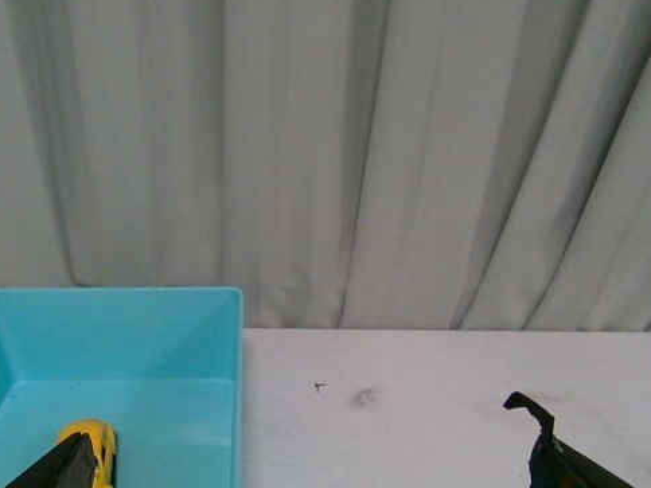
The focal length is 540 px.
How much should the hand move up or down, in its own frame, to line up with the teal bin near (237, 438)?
16.3 cm down.
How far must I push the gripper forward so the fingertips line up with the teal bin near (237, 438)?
Approximately 18.0 cm.
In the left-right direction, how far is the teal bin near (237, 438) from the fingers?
1.8 cm left.
